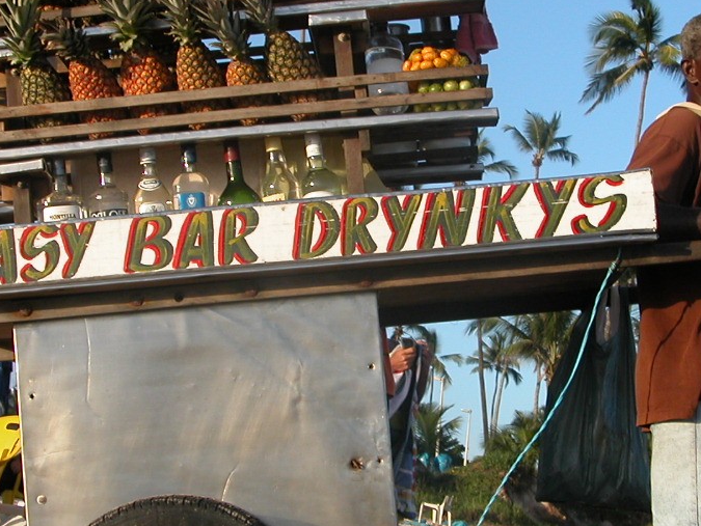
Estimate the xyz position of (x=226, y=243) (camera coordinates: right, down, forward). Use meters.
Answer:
(-0.31, -0.05, 3.44)

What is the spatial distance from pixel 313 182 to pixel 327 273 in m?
0.73

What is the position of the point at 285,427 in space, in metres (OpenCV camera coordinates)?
(-0.16, 0.41, 3.49)

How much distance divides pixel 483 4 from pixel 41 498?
79.8 inches

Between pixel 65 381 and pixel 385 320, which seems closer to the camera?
pixel 65 381

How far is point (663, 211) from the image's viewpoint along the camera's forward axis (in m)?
3.43

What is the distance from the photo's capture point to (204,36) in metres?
4.33

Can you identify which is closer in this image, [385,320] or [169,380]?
[169,380]

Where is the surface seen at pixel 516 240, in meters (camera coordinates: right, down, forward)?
(0.41, -0.06, 3.40)

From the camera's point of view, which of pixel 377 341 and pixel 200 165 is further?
pixel 200 165

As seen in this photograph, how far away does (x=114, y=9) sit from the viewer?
4289 mm

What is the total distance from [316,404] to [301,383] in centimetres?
6

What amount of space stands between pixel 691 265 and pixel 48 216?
187 cm

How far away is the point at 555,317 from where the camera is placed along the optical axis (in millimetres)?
45295

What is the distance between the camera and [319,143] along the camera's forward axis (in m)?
4.19

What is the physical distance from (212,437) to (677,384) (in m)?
1.19

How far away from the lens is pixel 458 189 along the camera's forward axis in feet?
11.2

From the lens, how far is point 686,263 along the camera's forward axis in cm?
349

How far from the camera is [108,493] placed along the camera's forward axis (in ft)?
11.6

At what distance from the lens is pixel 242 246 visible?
135 inches

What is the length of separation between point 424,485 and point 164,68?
37.8 metres
